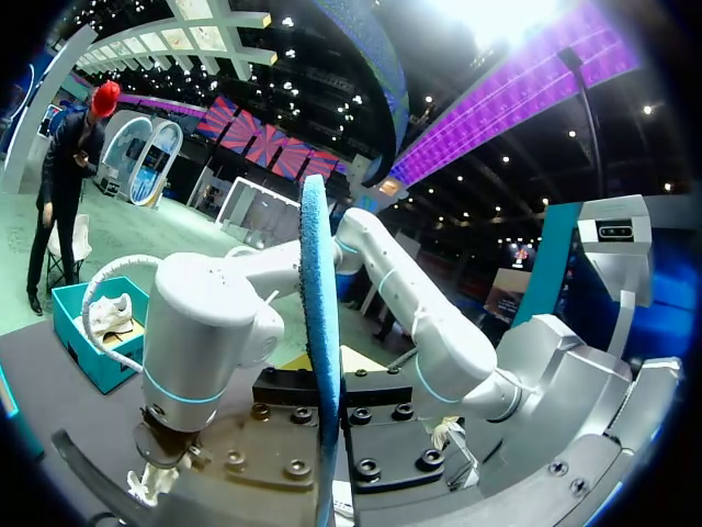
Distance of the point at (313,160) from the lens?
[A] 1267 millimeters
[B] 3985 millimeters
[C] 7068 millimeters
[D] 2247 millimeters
C
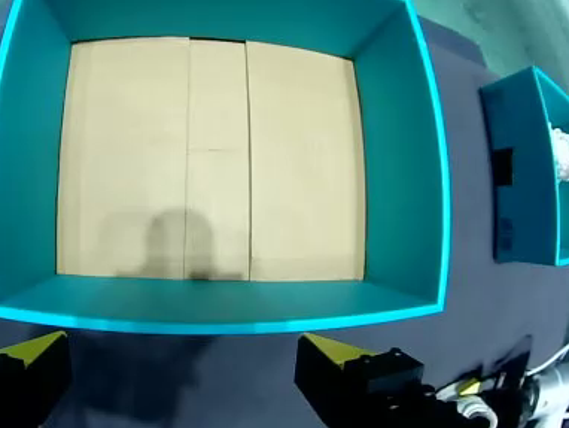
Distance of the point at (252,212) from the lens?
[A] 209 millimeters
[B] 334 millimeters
B
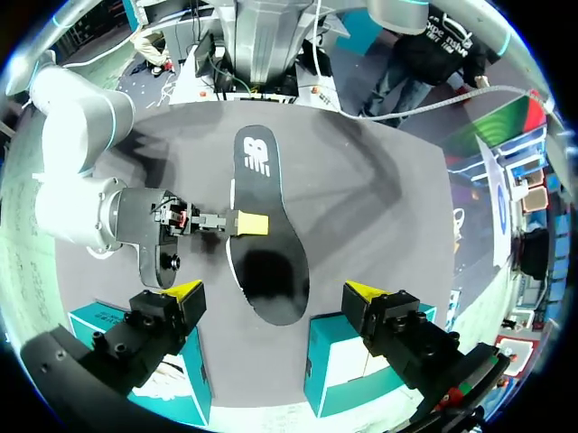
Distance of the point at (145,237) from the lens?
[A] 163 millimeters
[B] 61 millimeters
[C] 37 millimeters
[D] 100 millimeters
A
